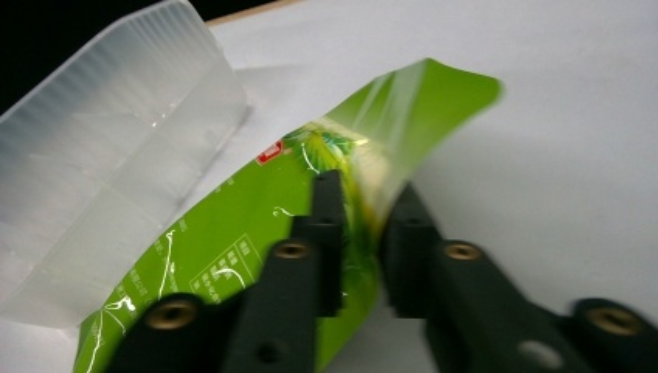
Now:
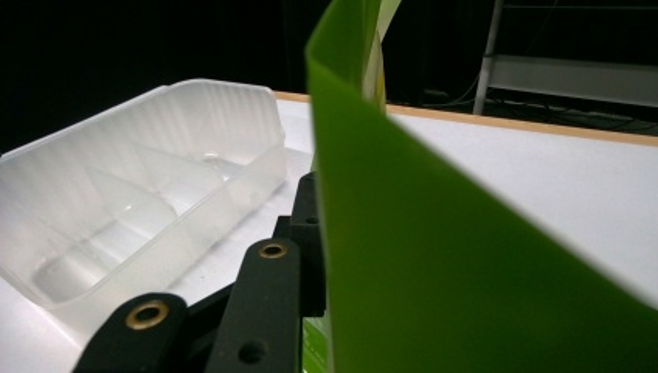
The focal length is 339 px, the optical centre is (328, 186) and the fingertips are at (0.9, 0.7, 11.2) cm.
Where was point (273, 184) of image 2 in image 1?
[232, 114]
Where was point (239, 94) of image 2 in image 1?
[159, 18]
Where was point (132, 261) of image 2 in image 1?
[65, 244]
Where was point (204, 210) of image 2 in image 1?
[139, 167]
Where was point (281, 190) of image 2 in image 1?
[247, 119]
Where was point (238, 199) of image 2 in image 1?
[186, 144]
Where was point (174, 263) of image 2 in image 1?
[130, 233]
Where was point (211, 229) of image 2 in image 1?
[164, 186]
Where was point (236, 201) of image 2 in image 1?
[184, 146]
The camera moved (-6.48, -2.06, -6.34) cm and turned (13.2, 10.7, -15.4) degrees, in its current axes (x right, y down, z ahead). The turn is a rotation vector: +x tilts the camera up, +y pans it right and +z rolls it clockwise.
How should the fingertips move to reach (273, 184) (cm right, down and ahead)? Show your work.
Match in image 1: (232, 114)
Lens distortion: small
With the camera's turn undone = (232, 114) rotated by (-13.2, -10.7, 15.4) degrees = (177, 158)
Disparity in x = 177 − 273 = -96 px
Pixels from centre = 177 − 328 = -151 px
Depth = (focal length × move right − pixels from centre × move ahead) ÷ disparity = (339 × (-6.48) − (-151) × (-6.34)) ÷ (-96) = (-2196.72 − 957.34) ÷ (-96) = -3154.06 ÷ (-96) = 32.9 cm
Right of the camera = (x − centre x) × depth ÷ focal length = (273 − 328) × 32.9 ÷ 339 = -5.3 cm
Down from the camera = (y − centre y) × depth ÷ focal length = (184 − 186) × 32.9 ÷ 339 = -0.2 cm
From the fingertips = (right, down, depth) − fingertips = (-5.3, -0.2, 32.9) − (0.9, 0.7, 11.2) = (-6.2, -0.9, 21.7) cm
Between the fingers? no
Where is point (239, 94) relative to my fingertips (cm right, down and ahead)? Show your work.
Match in image 1: (159, 18)
Lens distortion: small
With the camera's turn undone = (159, 18) rotated by (-13.2, -10.7, 15.4) degrees = (137, 49)
Disparity in x = 137 − 239 = -102 px
Pixels from centre = 137 − 328 = -191 px
Depth = (focal length × move right − pixels from centre × move ahead) ÷ disparity = (339 × (-6.48) − (-191) × (-6.34)) ÷ (-102) = (-2196.72 − 1210.94) ÷ (-102) = -3407.66 ÷ (-102) = 33.4 cm
Right of the camera = (x − centre x) × depth ÷ focal length = (239 − 328) × 33.4 ÷ 339 = -8.8 cm
Down from the camera = (y − centre y) × depth ÷ focal length = (94 − 186) × 33.4 ÷ 339 = -9.1 cm
From the fingertips = (right, down, depth) − fingertips = (-8.8, -9.1, 33.4) − (0.9, 0.7, 11.2) = (-9.7, -9.8, 22.2) cm
Between the fingers? no
